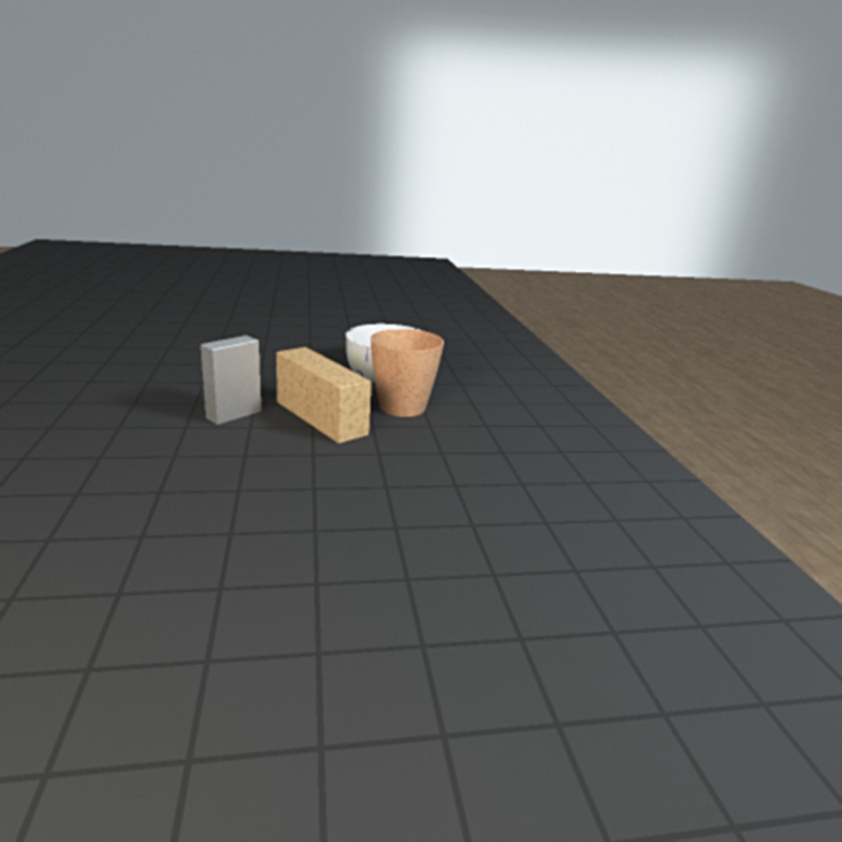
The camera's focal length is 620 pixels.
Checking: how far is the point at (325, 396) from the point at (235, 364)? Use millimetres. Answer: About 89 mm.
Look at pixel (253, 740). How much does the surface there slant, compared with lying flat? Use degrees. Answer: About 0°.
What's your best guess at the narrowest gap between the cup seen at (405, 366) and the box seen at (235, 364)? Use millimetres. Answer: About 105 mm.
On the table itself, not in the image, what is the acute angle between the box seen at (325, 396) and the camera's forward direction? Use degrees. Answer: About 43°.
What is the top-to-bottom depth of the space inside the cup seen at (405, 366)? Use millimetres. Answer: About 69 mm.
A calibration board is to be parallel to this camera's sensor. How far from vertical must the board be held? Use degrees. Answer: About 24°.
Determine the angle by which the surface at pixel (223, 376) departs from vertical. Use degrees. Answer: About 0°.
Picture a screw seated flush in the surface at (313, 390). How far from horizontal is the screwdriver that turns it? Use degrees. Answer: About 0°.
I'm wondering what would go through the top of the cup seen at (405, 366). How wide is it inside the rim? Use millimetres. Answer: About 70 mm.
